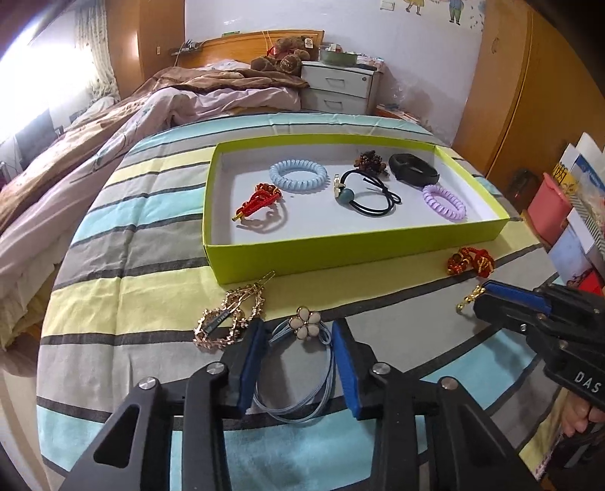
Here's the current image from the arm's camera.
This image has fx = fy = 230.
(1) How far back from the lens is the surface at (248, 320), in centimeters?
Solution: Roughly 12.5cm
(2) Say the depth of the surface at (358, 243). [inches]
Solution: Roughly 5.3in
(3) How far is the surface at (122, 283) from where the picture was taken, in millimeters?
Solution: Roughly 130mm
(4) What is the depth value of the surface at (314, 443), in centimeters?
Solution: Roughly 8.8cm
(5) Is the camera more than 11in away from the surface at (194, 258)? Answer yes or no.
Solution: No
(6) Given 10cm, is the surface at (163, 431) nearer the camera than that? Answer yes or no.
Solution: Yes
